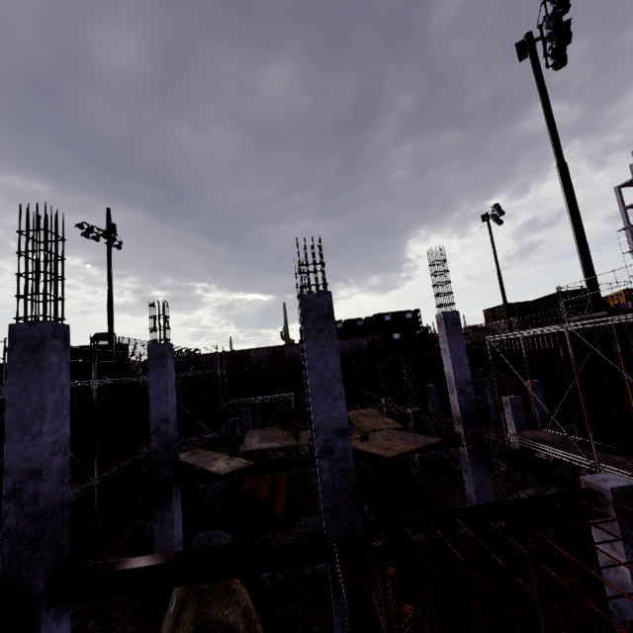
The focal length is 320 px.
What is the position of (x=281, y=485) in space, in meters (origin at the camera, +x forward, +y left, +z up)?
(17.81, 1.98, -9.49)

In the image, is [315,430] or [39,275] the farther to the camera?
[39,275]

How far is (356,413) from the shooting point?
1686cm

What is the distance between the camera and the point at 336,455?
537 cm

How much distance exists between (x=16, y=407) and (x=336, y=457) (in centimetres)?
537

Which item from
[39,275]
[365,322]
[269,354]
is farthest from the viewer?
[365,322]

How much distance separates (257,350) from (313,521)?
80.9ft

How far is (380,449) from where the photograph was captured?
389 inches

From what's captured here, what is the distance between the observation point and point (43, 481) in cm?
508

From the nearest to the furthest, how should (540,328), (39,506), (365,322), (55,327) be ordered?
(39,506)
(55,327)
(540,328)
(365,322)

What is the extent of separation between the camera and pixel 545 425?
20.6 m

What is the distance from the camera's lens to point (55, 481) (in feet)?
17.5

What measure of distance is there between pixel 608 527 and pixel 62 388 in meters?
10.1

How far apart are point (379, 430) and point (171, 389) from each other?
7808 mm

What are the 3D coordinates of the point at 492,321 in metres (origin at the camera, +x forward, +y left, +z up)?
(50.09, -27.79, -0.86)

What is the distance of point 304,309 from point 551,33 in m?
14.6

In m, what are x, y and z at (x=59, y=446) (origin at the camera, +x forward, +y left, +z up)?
(5.49, 4.45, -2.26)

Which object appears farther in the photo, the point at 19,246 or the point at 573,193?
the point at 573,193

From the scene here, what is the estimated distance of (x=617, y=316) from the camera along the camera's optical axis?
25.7 feet

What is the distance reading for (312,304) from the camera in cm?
575

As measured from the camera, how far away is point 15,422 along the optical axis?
5191 millimetres

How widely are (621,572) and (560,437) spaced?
715 cm

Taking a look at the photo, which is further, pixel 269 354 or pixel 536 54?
pixel 269 354
